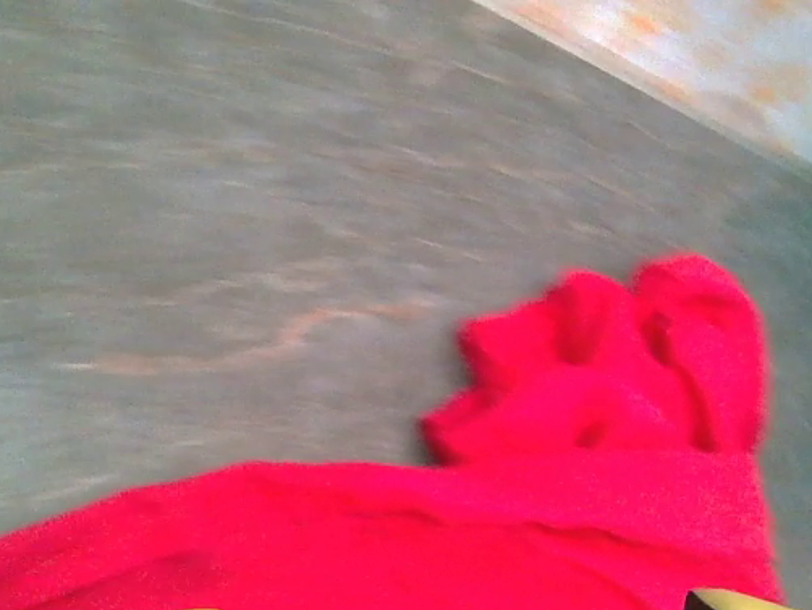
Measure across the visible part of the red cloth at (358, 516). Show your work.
Actual span ~ 33.4 cm
Edge pixels: (63, 516), (767, 516)
Span in pixels = 767 - 63 = 704 px
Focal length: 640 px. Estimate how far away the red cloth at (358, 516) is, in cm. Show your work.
Depth = focal length * actual span / span in pixels = 640 * 33.4 / 704 = 30.4 cm
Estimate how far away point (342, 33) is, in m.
0.376
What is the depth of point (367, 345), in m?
0.332
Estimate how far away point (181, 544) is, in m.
0.257
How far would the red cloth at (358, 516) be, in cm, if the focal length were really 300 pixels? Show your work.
Depth = focal length * actual span / span in pixels = 300 * 33.4 / 704 = 14.2 cm
